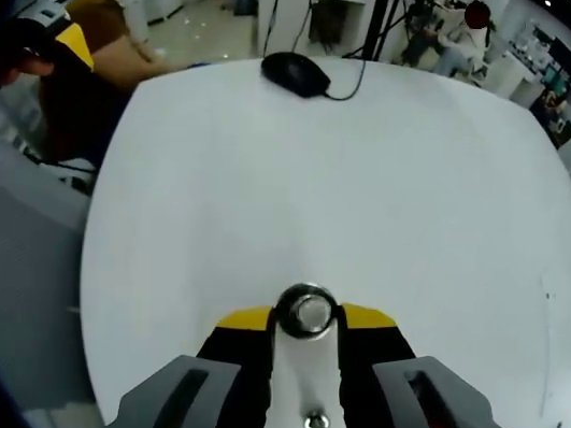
How far away does the surface at (270, 241) sit from the point where this was shot? -> about 7.4 inches
What's the depth of the large washer at (307, 290) in this frame? -> about 5.0 inches
Tell me if the black mouse at (296, 72) is beyond 14 inches from the camera. -> no
Tell me the distance between the surface at (424, 162) and the surface at (447, 52). -> about 73.3 inches
What's the camera depth reading for the large upright bolt at (311, 313)? -> about 4.3 inches
How far is the surface at (160, 297) from me, looking through this camera? -> about 6.4 inches
I want to know how far the surface at (420, 166) is from the large washer at (307, 290). -> about 8.0 inches
Is the surface at (447, 52) at a shallower depth than the surface at (366, 105)? -> no
